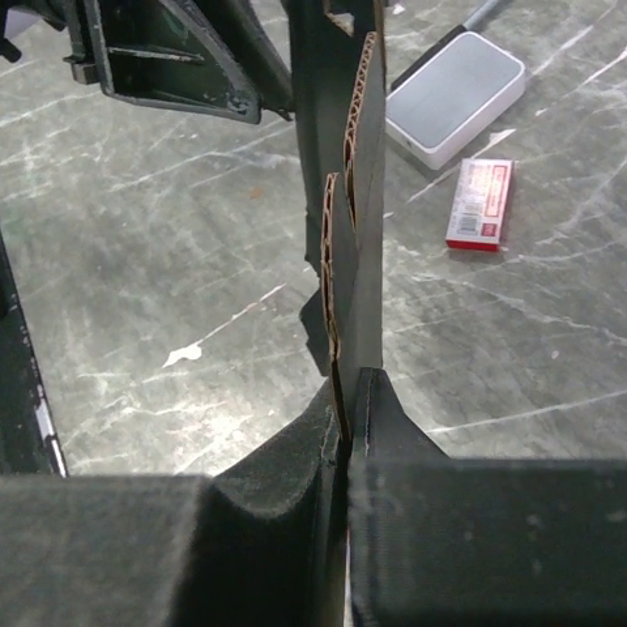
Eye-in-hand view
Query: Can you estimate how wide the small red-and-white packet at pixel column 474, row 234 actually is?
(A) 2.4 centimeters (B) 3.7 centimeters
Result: (B) 3.7 centimeters
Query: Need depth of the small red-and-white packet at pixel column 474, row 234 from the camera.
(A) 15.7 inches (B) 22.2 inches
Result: (A) 15.7 inches
